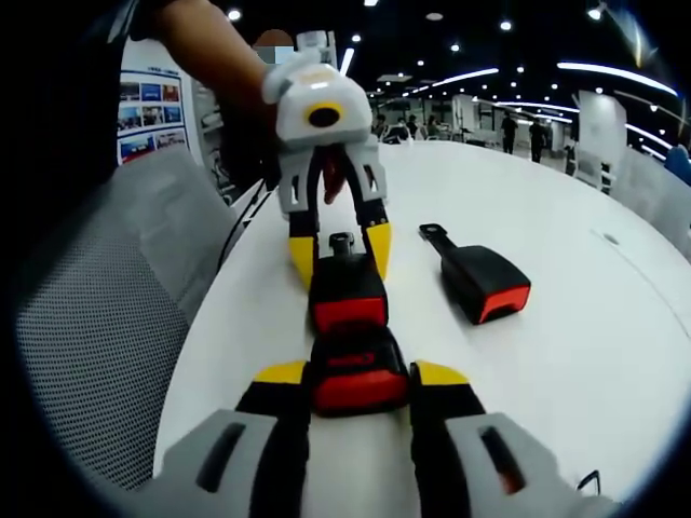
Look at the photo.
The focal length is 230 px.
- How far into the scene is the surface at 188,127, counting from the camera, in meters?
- 1.480m from the camera.
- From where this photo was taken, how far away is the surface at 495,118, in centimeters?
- Roughly 416.0cm.
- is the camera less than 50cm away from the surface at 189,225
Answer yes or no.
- Yes
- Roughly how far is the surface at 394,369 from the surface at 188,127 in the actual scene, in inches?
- Straight line: 100.3in.
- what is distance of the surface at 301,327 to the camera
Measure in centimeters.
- The depth is 16.1cm.
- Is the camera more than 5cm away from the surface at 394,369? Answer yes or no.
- Yes
